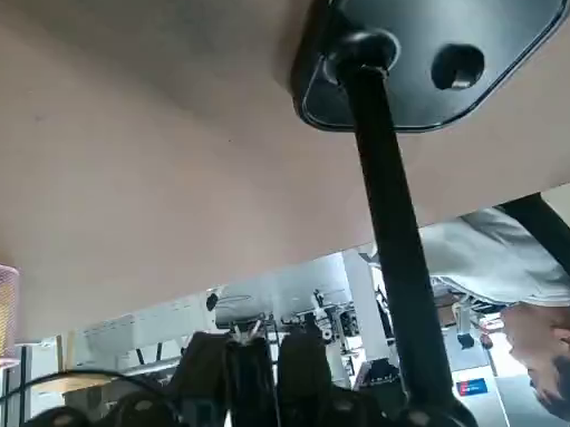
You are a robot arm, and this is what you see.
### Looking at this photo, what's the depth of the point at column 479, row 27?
Close to 207mm.

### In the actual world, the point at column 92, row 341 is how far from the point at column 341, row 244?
Roughly 3168mm.

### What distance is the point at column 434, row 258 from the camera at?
Estimated at 791mm.

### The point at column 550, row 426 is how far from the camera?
Its depth is about 5027mm.

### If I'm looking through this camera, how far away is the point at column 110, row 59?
Looks like 208mm.

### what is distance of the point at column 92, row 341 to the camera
3221mm.

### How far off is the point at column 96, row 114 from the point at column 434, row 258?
It's about 681mm.

